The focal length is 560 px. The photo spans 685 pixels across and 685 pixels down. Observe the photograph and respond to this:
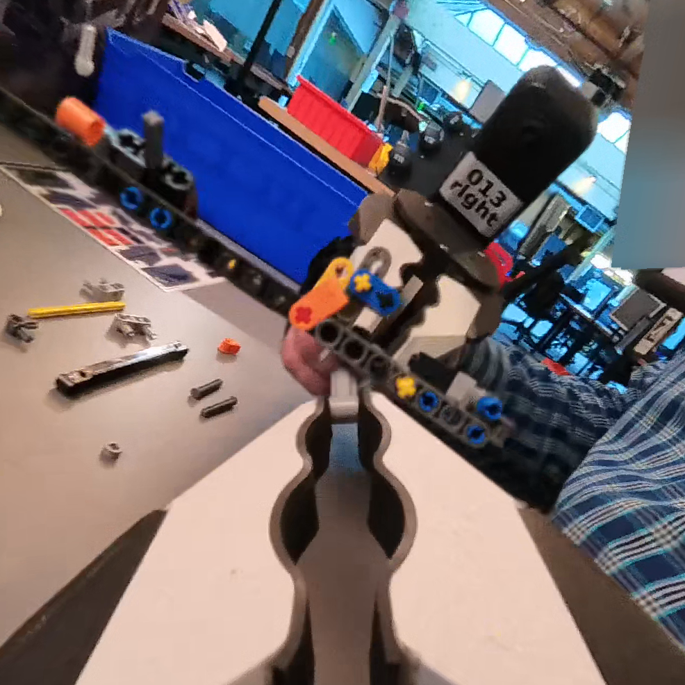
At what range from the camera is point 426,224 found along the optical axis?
30.9cm

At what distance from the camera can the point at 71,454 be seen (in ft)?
0.753

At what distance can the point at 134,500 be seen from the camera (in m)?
0.226

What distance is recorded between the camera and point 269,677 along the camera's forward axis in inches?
2.40

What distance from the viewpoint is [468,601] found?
0.233 feet

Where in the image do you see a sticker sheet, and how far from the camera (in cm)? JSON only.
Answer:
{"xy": [108, 235], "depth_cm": 45.4}

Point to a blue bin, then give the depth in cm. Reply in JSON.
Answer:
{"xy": [224, 167], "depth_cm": 61.3}

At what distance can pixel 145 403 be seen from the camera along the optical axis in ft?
0.958

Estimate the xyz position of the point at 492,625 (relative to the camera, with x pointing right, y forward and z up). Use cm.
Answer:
(2.0, 6.7, -3.8)

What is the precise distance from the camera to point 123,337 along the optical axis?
335mm

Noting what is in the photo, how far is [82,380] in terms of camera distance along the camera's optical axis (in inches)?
10.38

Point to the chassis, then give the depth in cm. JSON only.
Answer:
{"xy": [354, 351], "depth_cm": 15.6}

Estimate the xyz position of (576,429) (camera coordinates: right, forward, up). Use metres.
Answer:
(0.172, 0.404, -0.070)

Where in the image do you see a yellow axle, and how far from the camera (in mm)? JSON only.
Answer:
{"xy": [76, 309], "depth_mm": 325}
